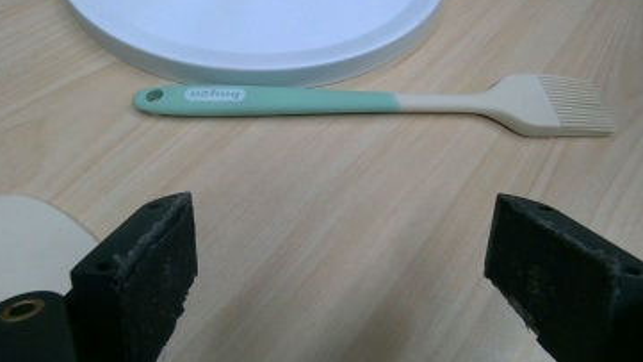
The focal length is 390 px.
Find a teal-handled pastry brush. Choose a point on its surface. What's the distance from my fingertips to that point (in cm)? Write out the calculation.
Where the fingertips would meet: pixel (341, 216), depth: about 11.4 cm
Teal-handled pastry brush: pixel (358, 102), depth: about 16.2 cm
Forward = object depth - fingertip depth = 16.2 - 11.4 = 4.8 cm
Right of the fingertips: about 1.2 cm
Down from the fingertips: about -4.5 cm
Straight-line distance = sqrt(forward^2 + right^2 + down^2) = sqrt(4.8^2 + 1.2^2 + (-4.5)^2) = 6.7 cm
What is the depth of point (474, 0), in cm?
21.4
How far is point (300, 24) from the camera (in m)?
0.179
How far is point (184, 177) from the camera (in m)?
0.147
